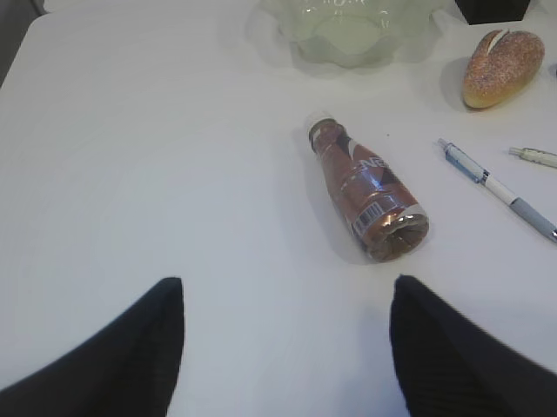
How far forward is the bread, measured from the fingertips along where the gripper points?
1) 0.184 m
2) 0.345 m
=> 2
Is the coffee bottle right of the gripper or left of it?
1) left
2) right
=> 2
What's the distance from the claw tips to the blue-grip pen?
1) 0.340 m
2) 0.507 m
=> 1
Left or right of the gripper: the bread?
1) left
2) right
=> 2
